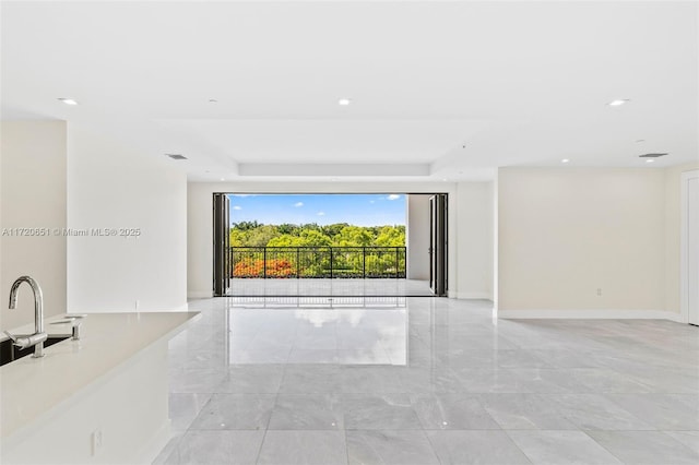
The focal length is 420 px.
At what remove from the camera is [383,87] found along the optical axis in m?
3.10

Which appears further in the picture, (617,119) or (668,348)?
(668,348)

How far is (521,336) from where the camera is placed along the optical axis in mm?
5703

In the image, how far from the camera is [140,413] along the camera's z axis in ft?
8.30

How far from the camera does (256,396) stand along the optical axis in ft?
11.7

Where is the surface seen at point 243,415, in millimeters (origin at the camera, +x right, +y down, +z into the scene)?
(-818, 1405, 3213)

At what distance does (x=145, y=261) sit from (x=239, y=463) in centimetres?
420

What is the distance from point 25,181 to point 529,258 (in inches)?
269

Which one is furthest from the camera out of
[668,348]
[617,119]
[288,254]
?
[288,254]

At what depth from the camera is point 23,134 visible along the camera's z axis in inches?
156

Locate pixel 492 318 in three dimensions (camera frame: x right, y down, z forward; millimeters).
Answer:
(2354, 1416, 6910)

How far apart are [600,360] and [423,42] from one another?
4128 millimetres

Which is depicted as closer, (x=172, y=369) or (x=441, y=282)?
(x=172, y=369)

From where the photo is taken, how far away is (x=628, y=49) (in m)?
2.45

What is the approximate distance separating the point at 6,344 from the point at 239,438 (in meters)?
1.49

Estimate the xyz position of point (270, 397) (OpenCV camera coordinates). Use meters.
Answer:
(-0.67, 1.40, 3.55)

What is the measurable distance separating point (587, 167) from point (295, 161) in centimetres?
495

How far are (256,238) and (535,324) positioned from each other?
9755mm

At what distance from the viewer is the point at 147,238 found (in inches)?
238

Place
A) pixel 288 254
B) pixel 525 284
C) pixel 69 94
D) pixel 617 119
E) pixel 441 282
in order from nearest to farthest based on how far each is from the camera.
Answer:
pixel 69 94
pixel 617 119
pixel 525 284
pixel 441 282
pixel 288 254

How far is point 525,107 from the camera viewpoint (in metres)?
3.60

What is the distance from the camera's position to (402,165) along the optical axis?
7.78 meters

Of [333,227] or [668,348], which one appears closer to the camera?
[668,348]
